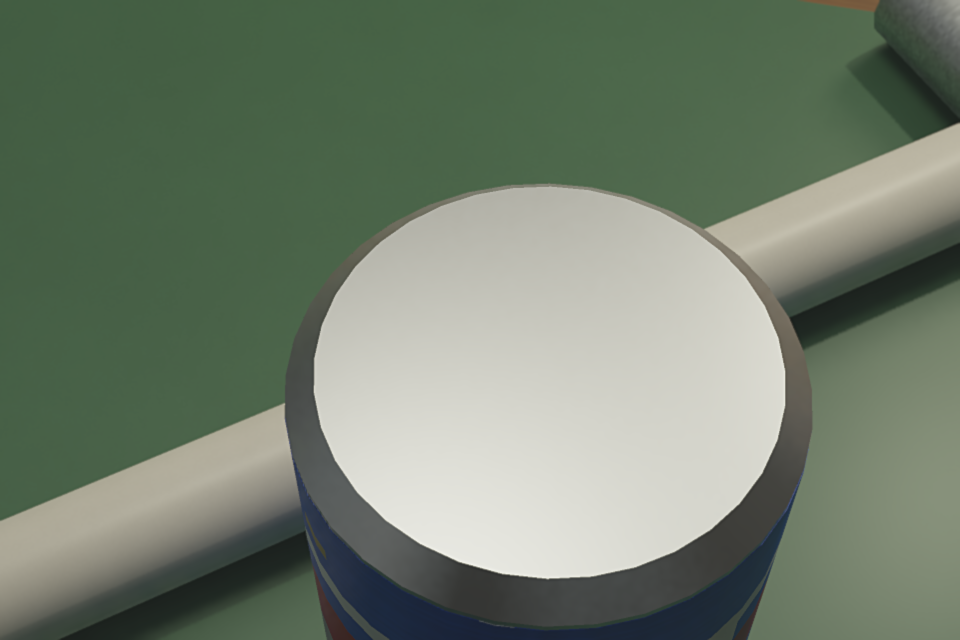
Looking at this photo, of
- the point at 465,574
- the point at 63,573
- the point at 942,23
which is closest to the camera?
the point at 465,574

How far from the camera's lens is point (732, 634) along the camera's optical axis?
0.658 ft

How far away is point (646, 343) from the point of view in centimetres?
19.2

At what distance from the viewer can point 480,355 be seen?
0.191 meters

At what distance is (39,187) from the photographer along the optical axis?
0.367 m

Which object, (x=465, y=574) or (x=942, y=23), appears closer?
(x=465, y=574)

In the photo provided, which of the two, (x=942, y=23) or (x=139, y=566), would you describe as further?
(x=942, y=23)

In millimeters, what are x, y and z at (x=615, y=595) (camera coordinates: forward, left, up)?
(174, -15, -31)

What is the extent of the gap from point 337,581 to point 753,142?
0.215m

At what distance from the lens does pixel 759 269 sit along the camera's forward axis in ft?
1.060

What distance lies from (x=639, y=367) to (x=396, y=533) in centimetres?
3.7

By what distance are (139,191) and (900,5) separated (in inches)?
7.47

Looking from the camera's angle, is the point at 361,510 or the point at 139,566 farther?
the point at 139,566

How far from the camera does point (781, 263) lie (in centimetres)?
32.4

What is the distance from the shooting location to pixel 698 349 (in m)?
0.191

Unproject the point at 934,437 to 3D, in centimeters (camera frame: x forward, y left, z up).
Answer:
(32.6, -9.6, -2.5)

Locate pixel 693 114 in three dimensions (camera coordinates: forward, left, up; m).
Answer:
(0.381, -0.053, 0.051)

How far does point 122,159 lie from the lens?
37.3cm

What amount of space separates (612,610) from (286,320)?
0.183 metres

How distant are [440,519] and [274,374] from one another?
0.539 ft

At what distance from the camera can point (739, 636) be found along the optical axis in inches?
8.16

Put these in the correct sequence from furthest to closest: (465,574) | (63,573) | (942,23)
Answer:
(942,23), (63,573), (465,574)

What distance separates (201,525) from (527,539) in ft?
0.422
